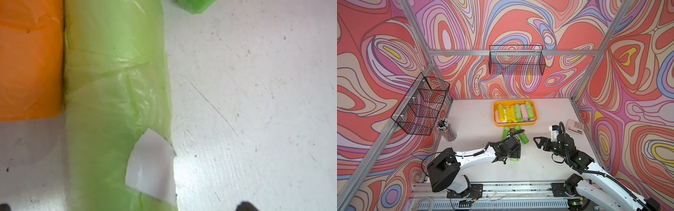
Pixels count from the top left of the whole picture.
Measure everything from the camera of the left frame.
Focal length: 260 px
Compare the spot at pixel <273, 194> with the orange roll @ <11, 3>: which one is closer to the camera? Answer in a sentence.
Of the spot at pixel <273, 194> and the orange roll @ <11, 3>, the lower depth value goes to the orange roll @ <11, 3>.
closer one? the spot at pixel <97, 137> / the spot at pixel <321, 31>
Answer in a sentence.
Depth-wise, of the spot at pixel <97, 137> and the spot at pixel <321, 31>, the nearer is the spot at pixel <97, 137>.
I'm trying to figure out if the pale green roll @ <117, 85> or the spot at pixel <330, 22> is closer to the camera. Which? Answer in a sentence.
From the camera's viewpoint, the closer of the pale green roll @ <117, 85> and the spot at pixel <330, 22> is the pale green roll @ <117, 85>.
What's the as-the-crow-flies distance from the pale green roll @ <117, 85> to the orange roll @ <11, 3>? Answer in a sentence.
The direct distance between the pale green roll @ <117, 85> and the orange roll @ <11, 3> works out to 5.3 cm.
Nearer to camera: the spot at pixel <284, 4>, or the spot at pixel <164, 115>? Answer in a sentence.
From the camera's viewpoint, the closer of the spot at pixel <284, 4> and the spot at pixel <164, 115> is the spot at pixel <164, 115>.
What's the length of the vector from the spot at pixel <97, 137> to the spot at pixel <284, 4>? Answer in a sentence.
A straight line from the spot at pixel <97, 137> to the spot at pixel <284, 4> would be 17.3 cm long.
